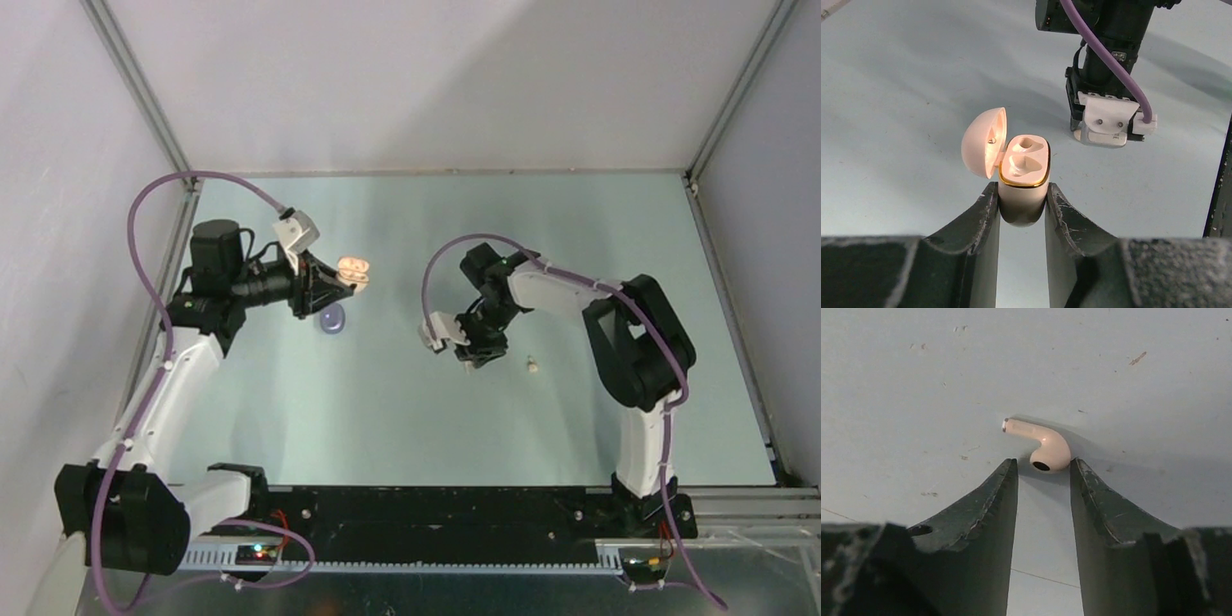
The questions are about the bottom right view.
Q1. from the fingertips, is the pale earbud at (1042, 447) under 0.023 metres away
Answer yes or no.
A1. Yes.

